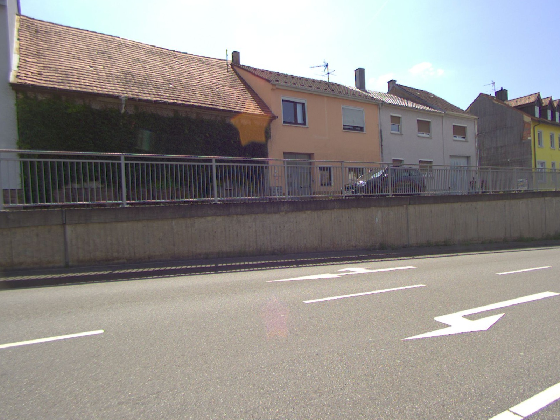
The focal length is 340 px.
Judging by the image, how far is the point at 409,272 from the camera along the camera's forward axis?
8.53m

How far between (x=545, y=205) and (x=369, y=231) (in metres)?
14.6

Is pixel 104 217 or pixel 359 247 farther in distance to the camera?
pixel 359 247

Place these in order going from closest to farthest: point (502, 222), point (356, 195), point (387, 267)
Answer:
point (387, 267), point (356, 195), point (502, 222)

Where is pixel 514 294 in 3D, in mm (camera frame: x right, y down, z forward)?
(4413, 1522, 6533)

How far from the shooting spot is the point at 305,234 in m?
11.5

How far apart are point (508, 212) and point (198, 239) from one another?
55.7ft

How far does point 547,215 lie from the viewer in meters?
20.9

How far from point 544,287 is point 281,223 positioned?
674 cm

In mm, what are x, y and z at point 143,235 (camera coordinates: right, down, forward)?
(-3527, 626, 8841)

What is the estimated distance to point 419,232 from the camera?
576 inches

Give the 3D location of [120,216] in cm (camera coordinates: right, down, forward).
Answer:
(-394, 16, 847)

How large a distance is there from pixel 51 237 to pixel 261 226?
5.46m

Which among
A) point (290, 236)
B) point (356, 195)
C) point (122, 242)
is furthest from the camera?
point (356, 195)

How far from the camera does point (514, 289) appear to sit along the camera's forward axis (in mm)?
6883

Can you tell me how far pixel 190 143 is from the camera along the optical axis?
1611 cm

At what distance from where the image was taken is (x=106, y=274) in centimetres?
741

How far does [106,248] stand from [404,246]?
34.2 ft

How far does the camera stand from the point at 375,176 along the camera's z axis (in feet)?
44.1

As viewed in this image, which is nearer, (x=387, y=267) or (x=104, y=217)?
(x=104, y=217)

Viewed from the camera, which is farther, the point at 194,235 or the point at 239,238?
the point at 239,238

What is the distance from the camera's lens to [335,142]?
21.6m

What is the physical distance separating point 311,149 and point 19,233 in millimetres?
15566
